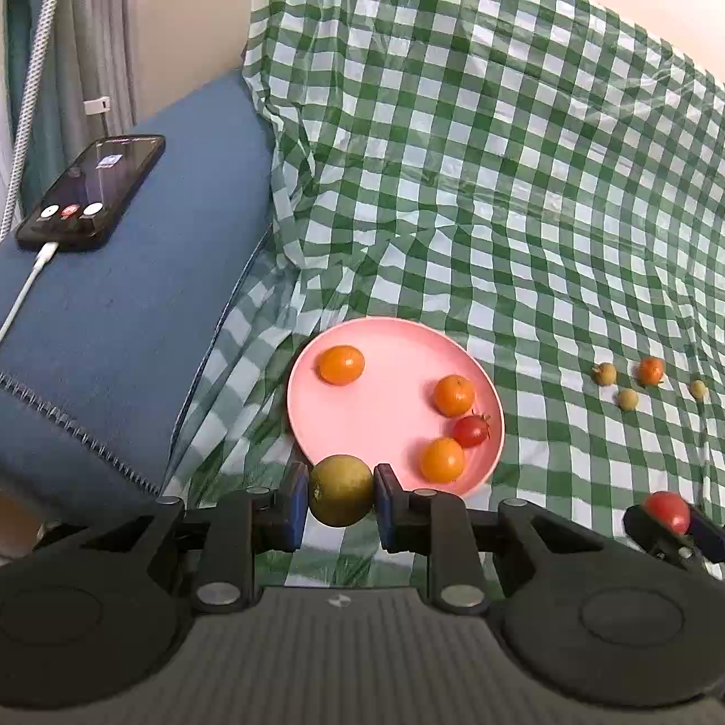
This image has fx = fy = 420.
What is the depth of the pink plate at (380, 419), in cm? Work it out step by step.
Real span: about 19.9 cm
Edges: (291, 372), (503, 432)
Span in the image = sqrt((503 - 291)^2 + (432 - 372)^2) = 220 px
Depth = focal length * real span / span in the image = 420 * 19.9 / 220 = 38.0 cm
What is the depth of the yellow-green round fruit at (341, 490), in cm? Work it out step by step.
Real span: about 2.3 cm
Edges: (341, 454), (341, 526)
Span in the image = 526 - 454 = 72 px
Depth = focal length * real span / span in the image = 420 * 2.3 / 72 = 13.4 cm
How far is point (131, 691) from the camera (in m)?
0.035
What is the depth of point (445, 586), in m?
0.061
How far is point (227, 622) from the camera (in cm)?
5.2
